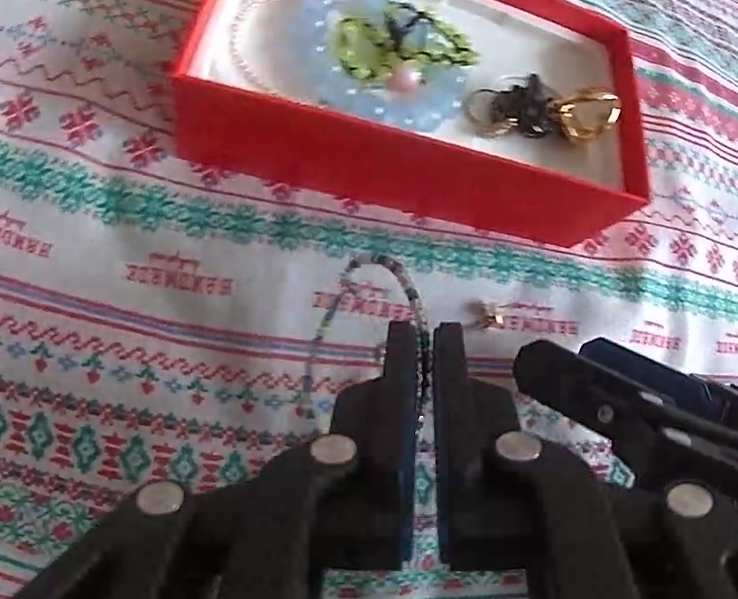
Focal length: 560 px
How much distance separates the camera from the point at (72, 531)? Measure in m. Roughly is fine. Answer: 0.16 meters
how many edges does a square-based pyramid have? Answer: eight
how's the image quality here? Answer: It's a bit soft and blurry, and the white areas in the upper part look bright.
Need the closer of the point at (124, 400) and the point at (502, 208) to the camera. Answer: the point at (124, 400)
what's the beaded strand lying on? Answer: the patterned tablecloth
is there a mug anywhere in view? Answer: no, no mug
